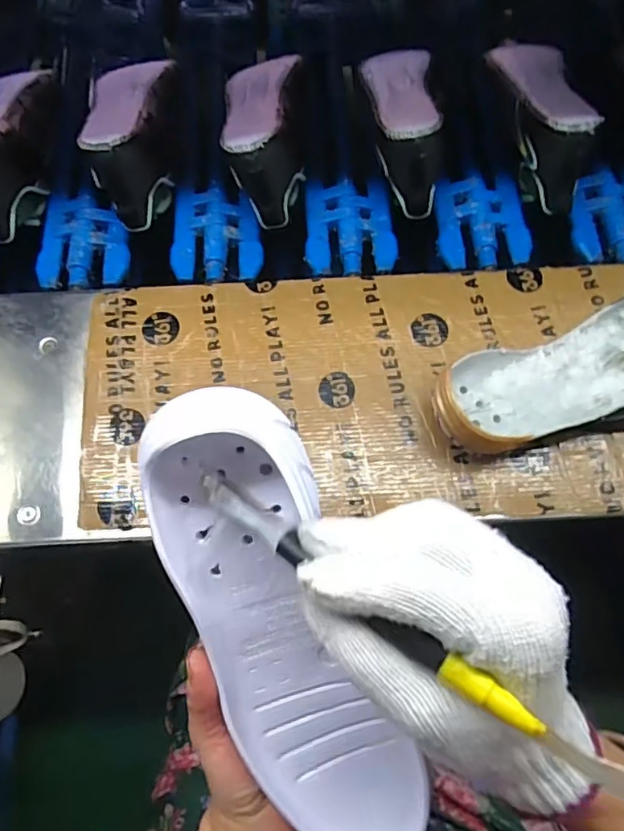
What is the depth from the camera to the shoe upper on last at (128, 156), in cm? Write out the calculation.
Edge pixels: (127, 65), (131, 232)
Actual size across the line of sight ≈ 17.3 cm
Apparent size = √((131 − 127)² + (232 − 65)²) = 167 px
Focal length ≈ 570 px
Distance from the camera = focal length × actual size / apparent size = 570 × 17.3 / 167 = 59.0 cm
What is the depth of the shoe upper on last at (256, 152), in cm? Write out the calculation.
Edge pixels: (263, 62), (265, 230)
Actual size across the line of sight ≈ 17.4 cm
Apparent size = √((265 − 263)² + (230 − 62)²) = 168 px
Distance from the camera = focal length × actual size / apparent size = 570 × 17.4 / 168 = 59.0 cm
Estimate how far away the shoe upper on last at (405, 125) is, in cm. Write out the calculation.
Edge pixels: (390, 51), (425, 218)
Actual size across the line of sight ≈ 17.8 cm
Apparent size = √((425 − 390)² + (218 − 51)²) = 171 px
Distance from the camera = focal length × actual size / apparent size = 570 × 17.8 / 171 = 59.3 cm
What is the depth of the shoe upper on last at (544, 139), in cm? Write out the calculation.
Edge pixels: (514, 42), (563, 213)
Actual size across the line of sight ≈ 18.6 cm
Apparent size = √((563 − 514)² + (213 − 42)²) = 178 px
Distance from the camera = focal length × actual size / apparent size = 570 × 18.6 / 178 = 59.6 cm
